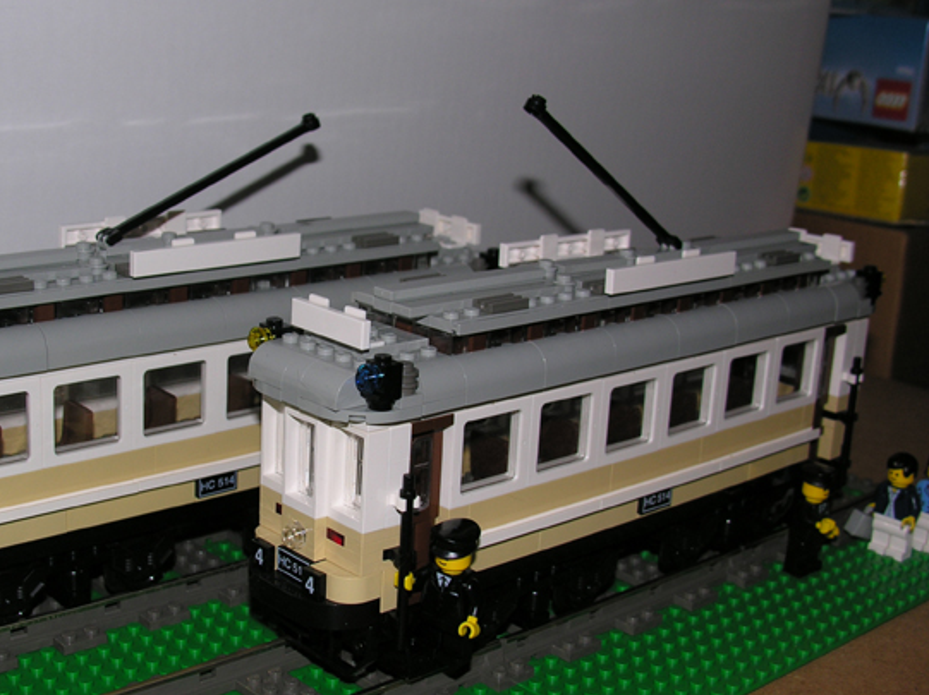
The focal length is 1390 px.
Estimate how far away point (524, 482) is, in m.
0.449
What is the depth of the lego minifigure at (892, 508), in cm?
52.7
